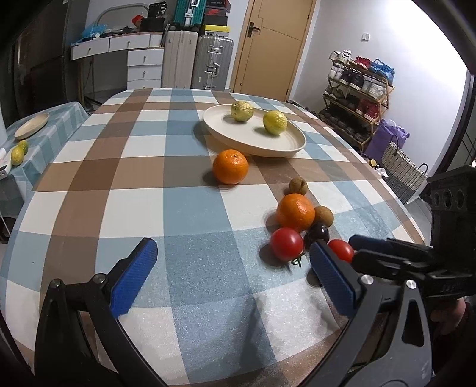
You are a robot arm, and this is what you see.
1. For a 3 cm opening, is the orange at <230, 164> narrow enough? (yes/no)
No
2. Please identify which of the cream plate at <250, 137> and the orange at <230, 164> is nearest the camera.
Of the orange at <230, 164> and the cream plate at <250, 137>, the one nearer the lens is the orange.
